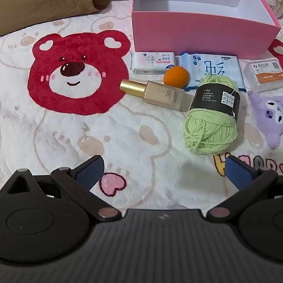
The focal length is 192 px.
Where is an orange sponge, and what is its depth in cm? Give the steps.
Position in the image: (175, 77)
Endpoints: (165, 73), (190, 80)
Apparent size = √((190 − 165)² + (80 − 73)²) = 26 px
True size ≈ 4.5 cm
Depth = focal length × true size / apparent size = 192 × 4.5 / 26 = 33.2 cm
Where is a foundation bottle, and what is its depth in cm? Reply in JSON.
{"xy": [158, 94], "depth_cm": 30.5}
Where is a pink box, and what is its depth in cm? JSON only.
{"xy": [201, 34], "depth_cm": 31.7}
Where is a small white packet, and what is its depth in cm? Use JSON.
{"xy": [153, 62], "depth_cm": 34.3}
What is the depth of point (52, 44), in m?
0.364
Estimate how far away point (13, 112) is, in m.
0.284
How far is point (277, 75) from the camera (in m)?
0.340
